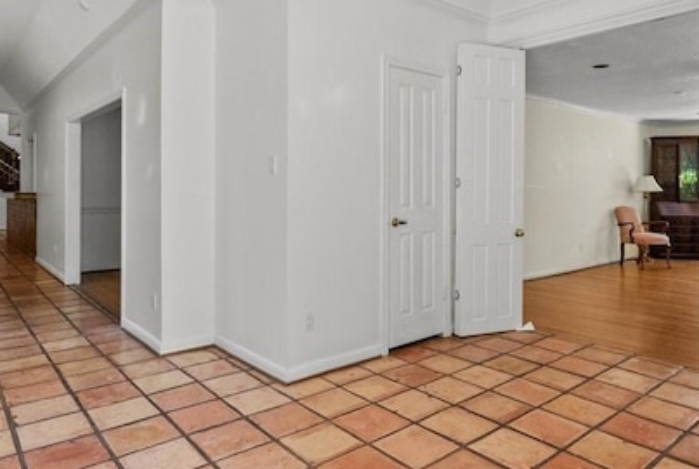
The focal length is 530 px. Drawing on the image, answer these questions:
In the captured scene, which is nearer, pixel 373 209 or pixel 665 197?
pixel 373 209

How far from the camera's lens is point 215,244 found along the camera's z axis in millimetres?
3938

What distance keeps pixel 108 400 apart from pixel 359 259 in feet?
5.51

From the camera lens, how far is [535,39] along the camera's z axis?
4.02 metres

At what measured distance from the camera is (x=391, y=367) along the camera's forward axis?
3.55 meters

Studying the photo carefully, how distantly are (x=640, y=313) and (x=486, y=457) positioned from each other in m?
3.58

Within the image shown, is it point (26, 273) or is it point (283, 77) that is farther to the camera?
point (26, 273)

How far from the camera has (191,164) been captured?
3826 mm

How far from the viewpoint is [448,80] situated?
4.04 metres

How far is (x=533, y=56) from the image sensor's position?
5188mm

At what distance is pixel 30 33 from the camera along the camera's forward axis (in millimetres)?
6098

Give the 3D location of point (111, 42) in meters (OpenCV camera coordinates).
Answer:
(-2.17, -1.76, 4.71)

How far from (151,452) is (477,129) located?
311cm

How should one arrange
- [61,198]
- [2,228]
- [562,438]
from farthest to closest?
[2,228]
[61,198]
[562,438]

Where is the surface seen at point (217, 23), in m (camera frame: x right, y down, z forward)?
(-0.98, -1.57, 3.80)

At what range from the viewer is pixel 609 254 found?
8868mm

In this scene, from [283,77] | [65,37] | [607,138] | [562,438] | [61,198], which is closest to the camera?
[562,438]

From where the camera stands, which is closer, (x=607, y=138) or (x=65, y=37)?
(x=65, y=37)

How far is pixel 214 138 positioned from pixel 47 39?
11.2 feet

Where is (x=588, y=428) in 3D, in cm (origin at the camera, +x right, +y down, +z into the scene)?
(119, 95, 269)

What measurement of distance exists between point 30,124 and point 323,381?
8191mm

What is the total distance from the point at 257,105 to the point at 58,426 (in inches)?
82.1

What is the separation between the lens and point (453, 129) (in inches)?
162
